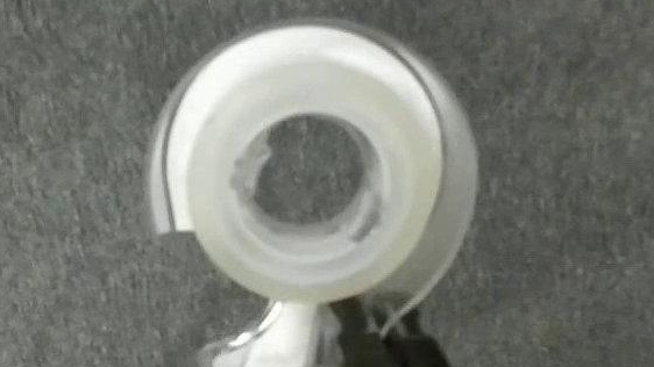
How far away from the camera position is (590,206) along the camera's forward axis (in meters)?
0.284

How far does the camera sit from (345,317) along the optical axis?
0.160m

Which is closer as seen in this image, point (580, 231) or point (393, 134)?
point (393, 134)

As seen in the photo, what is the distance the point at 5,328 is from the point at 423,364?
215mm

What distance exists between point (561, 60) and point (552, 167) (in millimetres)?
33

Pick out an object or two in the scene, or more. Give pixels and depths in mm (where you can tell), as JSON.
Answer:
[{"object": "white tape roll", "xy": [282, 257], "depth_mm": 163}, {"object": "clear holder", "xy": [459, 180]}]

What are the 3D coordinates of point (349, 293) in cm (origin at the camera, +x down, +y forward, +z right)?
(2.1, 16.6, 0.4)

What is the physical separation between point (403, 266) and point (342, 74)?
3.9cm

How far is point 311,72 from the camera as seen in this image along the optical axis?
0.512 ft

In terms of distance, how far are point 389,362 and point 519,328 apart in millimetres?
169

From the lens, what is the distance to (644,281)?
29.2cm

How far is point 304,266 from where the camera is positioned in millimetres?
163

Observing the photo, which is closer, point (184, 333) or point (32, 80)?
point (32, 80)

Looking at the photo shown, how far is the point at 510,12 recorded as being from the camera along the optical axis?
0.267 m

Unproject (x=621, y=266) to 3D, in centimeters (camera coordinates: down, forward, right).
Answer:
(2.8, 29.1, 9.5)

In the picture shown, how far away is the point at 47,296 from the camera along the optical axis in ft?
0.987

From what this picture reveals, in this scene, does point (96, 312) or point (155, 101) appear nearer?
point (155, 101)

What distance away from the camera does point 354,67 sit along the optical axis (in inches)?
6.19
